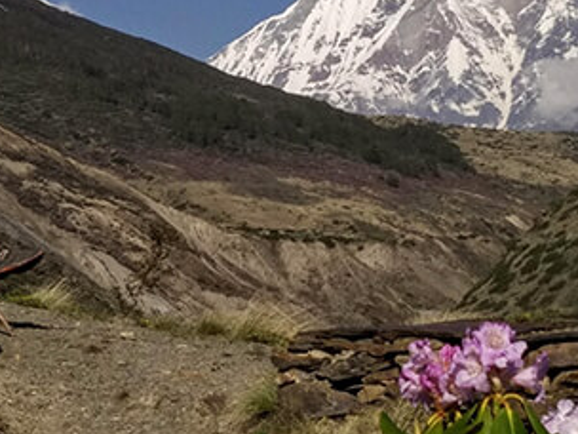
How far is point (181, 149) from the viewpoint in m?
71.3

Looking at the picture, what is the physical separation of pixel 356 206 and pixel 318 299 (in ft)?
83.4

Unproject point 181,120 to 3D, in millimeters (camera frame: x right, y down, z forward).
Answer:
(-8740, -7837, 78154)

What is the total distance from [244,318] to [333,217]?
45.7 m

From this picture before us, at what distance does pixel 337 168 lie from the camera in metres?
78.8

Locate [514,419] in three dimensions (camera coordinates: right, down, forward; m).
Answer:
(0.38, 0.34, 1.64)

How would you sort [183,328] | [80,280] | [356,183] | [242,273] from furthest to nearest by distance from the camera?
[356,183]
[242,273]
[80,280]
[183,328]

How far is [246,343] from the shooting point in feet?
42.3

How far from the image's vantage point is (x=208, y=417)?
9646mm

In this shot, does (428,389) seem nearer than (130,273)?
Yes

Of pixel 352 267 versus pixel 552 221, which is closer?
pixel 552 221

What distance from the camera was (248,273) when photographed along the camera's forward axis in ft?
129

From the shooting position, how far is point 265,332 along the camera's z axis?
44.5ft

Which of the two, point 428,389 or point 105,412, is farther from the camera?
point 105,412

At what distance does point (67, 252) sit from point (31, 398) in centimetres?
1931

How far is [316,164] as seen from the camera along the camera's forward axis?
7841 centimetres

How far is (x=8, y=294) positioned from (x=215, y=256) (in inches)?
980

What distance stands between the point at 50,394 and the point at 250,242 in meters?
31.8

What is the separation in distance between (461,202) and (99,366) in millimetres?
65895

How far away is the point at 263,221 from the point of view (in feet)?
182

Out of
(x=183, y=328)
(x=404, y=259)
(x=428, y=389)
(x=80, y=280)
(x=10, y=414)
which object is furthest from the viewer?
(x=404, y=259)

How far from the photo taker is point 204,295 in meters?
31.5

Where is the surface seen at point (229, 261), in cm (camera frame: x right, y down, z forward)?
(-244, 181, 3949)
